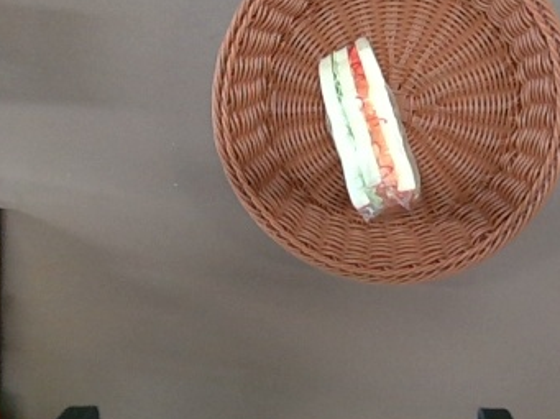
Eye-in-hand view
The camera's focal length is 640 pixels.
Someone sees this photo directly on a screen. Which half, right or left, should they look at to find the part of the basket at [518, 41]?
Right.
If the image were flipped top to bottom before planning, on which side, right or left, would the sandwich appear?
Right.
